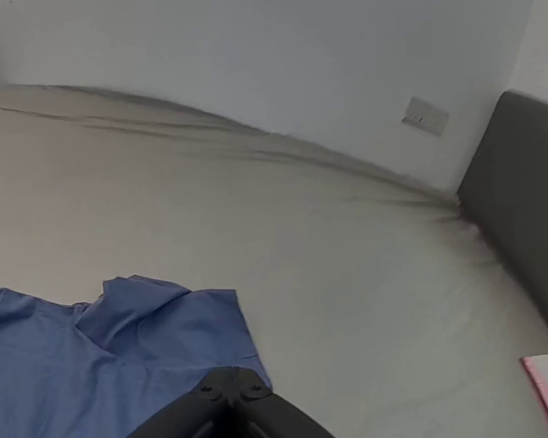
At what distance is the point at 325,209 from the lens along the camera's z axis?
723mm

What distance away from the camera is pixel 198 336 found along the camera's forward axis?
314mm

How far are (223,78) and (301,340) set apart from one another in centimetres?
95.0

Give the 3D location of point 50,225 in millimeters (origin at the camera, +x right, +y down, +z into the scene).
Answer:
(-348, 6, 413)

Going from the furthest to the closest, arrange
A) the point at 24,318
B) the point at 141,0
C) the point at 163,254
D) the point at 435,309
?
the point at 141,0 > the point at 435,309 > the point at 163,254 > the point at 24,318

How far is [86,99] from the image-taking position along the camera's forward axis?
3.098 feet

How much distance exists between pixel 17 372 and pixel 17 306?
89mm

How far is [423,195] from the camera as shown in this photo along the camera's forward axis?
3.514ft

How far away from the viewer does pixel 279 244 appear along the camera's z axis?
55.2cm

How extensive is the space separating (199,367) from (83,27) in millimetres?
1271

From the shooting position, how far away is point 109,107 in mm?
923

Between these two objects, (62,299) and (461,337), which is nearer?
(62,299)

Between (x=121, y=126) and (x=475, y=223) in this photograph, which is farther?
(x=475, y=223)

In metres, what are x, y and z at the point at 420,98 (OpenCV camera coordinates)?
(0.547, -0.443, 1.046)

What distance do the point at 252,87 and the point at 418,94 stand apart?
0.60m

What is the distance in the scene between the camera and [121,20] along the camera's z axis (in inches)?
36.36

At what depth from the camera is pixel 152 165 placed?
669 mm

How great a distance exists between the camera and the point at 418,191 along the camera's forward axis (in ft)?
3.57

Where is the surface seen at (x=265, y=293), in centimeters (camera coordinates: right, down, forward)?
(-1.2, 10.5, 44.0)

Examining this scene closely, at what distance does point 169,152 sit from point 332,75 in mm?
635

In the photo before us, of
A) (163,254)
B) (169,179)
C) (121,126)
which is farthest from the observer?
(121,126)

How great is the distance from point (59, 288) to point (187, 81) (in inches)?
36.64

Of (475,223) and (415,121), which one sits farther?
(415,121)
